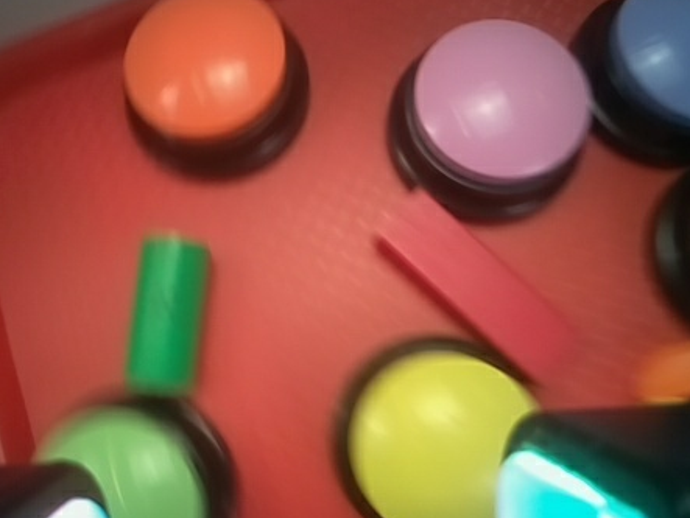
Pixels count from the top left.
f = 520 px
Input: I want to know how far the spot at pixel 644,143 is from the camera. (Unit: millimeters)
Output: I'd estimate 251 mm.
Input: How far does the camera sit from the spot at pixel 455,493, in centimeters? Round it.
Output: Roughly 19 cm from the viewpoint.
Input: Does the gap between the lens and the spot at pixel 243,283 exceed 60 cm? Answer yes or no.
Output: no
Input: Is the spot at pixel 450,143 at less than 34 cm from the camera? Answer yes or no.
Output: yes
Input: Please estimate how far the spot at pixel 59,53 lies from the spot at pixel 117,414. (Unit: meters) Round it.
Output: Straight line: 0.19 m.
